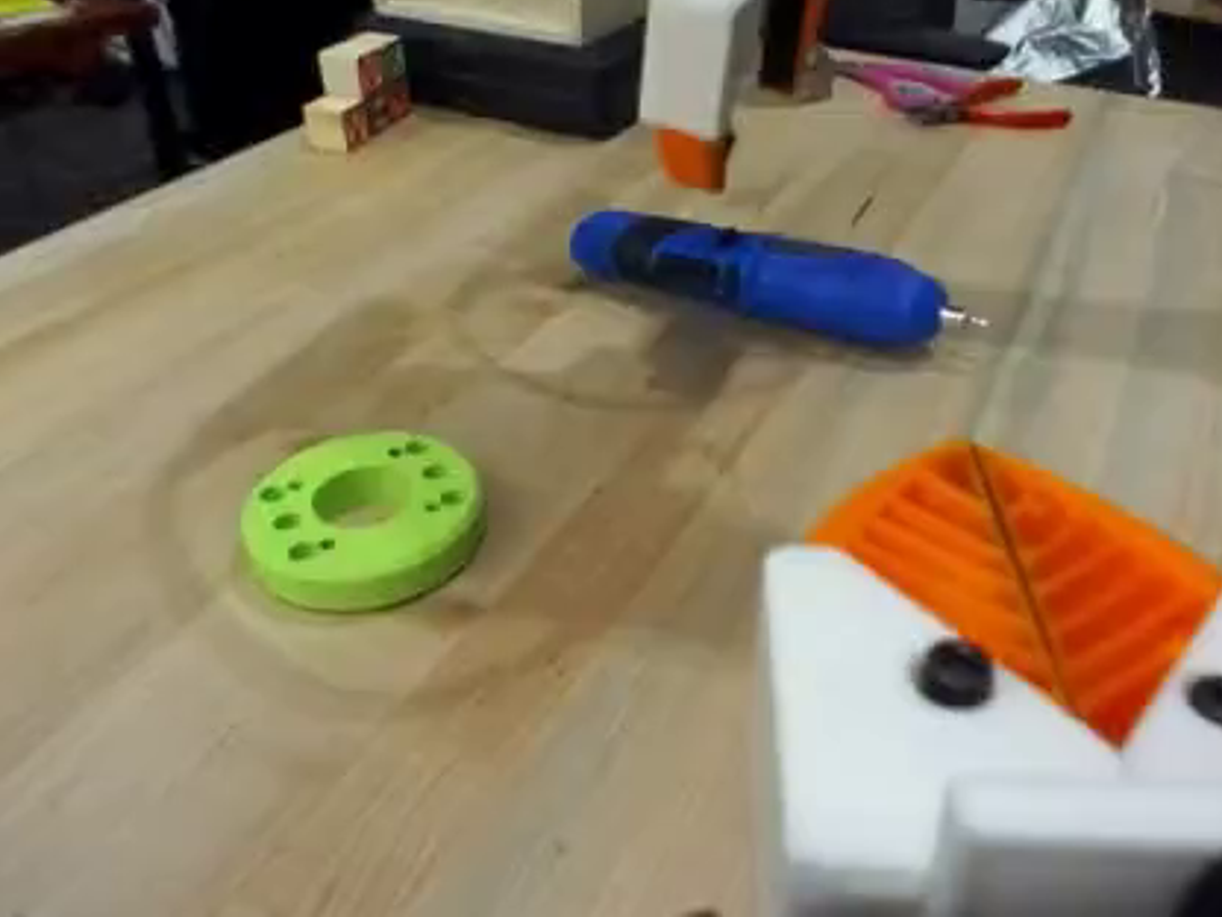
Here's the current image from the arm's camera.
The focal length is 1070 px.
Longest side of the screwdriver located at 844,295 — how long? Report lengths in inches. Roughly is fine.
approx. 9 in
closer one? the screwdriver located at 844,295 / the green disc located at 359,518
the green disc
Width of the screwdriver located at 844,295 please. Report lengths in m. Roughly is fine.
approx. 0.04 m
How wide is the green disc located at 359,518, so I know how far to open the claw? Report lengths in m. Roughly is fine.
approx. 0.09 m
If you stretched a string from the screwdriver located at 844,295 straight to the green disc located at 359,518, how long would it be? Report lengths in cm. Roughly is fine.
approx. 25 cm
